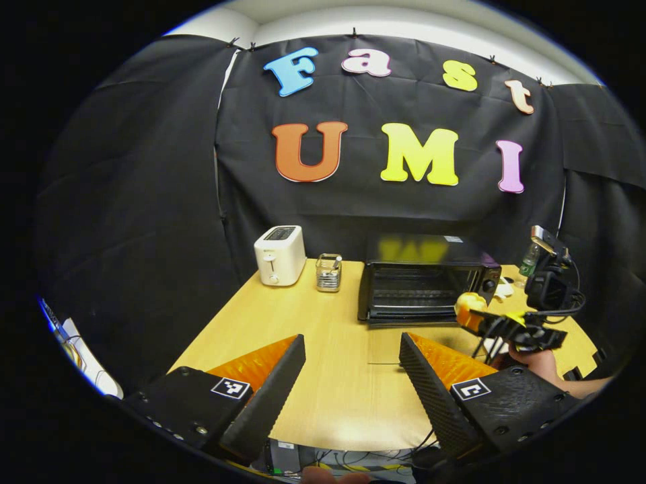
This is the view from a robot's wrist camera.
1. Is the white toaster at pixel (x=280, y=255) at a shallower depth than the surface at (x=453, y=204)? (Y/N)
Y
2. Is the surface at (x=182, y=280) at a shallower depth than the surface at (x=532, y=247)? (Y/N)
N
3. Is the surface at (x=236, y=178) at a shallower depth than the surface at (x=459, y=357)? (Y/N)
N
4. Is the surface at (x=339, y=385) at a shallower depth than the surface at (x=449, y=148)? (Y/N)
Y
5. what is distance between the white toaster at pixel (x=280, y=255) and the surface at (x=182, y=280)
Round it.
18 inches
